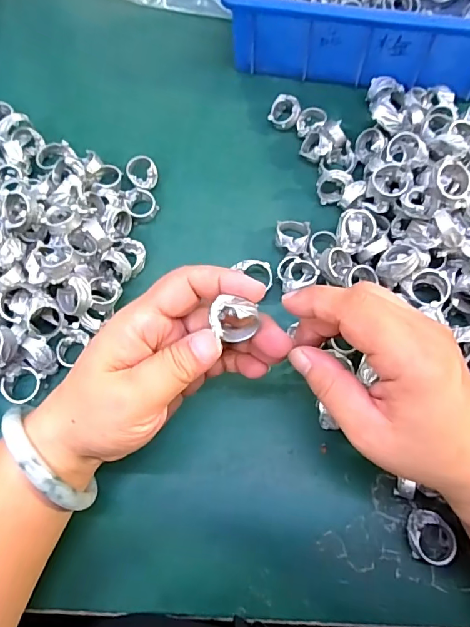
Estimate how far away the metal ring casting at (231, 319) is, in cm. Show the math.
Opposite edges: (209, 319), (260, 319)
Physical span ≈ 2.6 cm
Span in pixels = 260 - 209 = 51 px
Focal length ≈ 450 px
Depth = focal length × physical span / span in pixels = 450 × 2.6 / 51 = 22.9 cm
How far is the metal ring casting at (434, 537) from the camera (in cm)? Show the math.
Opposite edges: (431, 510), (431, 565)
Physical span ≈ 3.2 cm
Span in pixels = 565 - 510 = 55 px
Depth = focal length × physical span / span in pixels = 450 × 3.2 / 55 = 26.2 cm
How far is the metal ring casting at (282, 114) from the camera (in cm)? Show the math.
Opposite edges: (291, 95), (278, 129)
Physical span ≈ 3.1 cm
Span in pixels = √((291 - 278)² + (129 - 95)²) = 36 px
Depth = focal length × physical span / span in pixels = 450 × 3.1 / 36 = 38.8 cm
